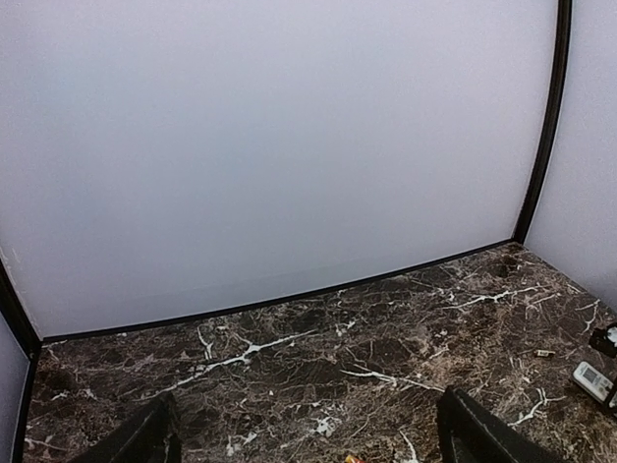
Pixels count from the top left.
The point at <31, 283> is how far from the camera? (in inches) about 16.0in
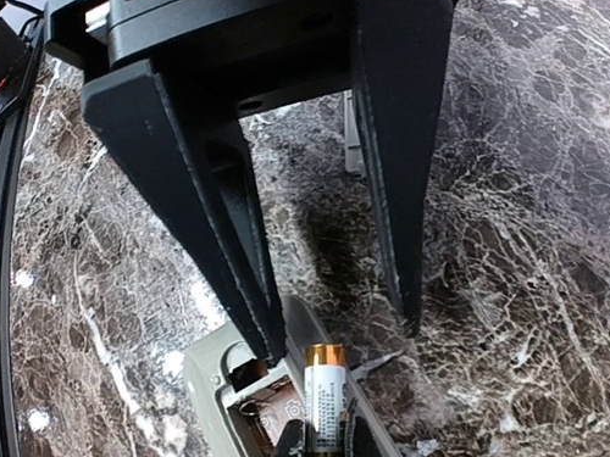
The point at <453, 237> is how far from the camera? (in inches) about 5.4in
